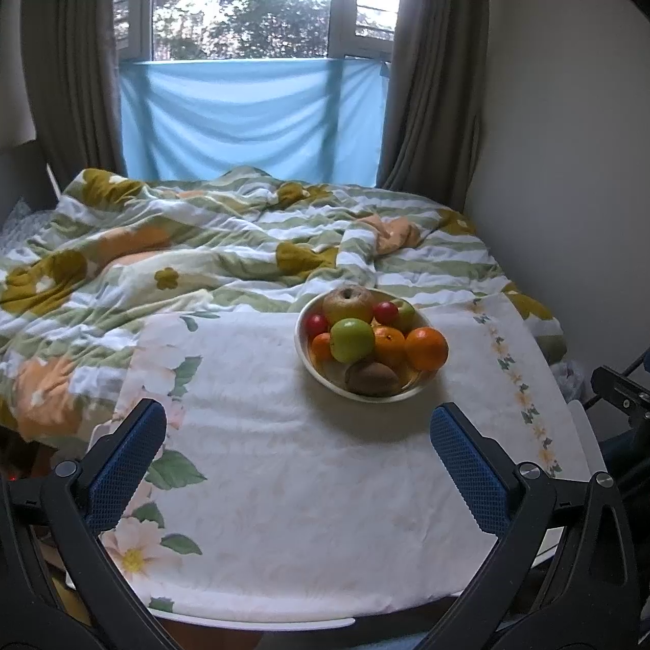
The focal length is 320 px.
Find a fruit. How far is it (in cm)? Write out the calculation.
Location: (369, 340)
Edges: (352, 318), (352, 364)
Apparent size = 364 − 318 = 46 px
Real size ≈ 5.3 cm
Depth = focal length × real size / apparent size = 320 × 5.3 / 46 = 36.9 cm
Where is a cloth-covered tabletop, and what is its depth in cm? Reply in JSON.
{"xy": [301, 486], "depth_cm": 29.4}
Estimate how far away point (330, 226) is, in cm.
102.3
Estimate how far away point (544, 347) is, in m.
0.591
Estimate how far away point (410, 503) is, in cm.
27.9
